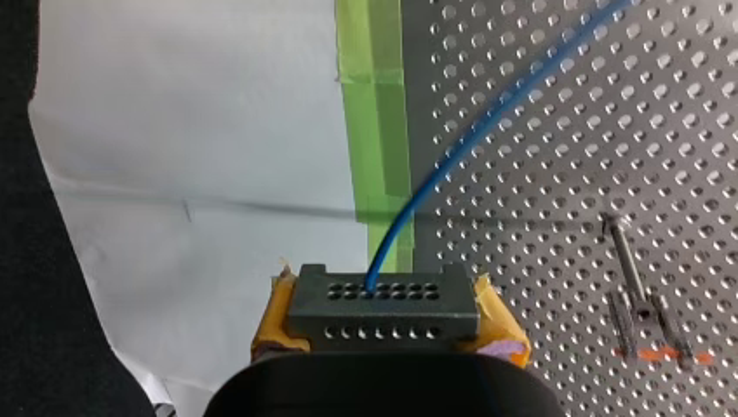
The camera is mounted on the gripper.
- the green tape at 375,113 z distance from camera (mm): 411
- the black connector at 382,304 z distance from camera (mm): 114
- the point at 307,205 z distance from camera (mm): 463
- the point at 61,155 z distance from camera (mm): 524
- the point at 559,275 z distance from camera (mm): 421
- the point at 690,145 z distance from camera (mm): 359
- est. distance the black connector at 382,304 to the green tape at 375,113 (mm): 315
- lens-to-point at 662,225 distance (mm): 382
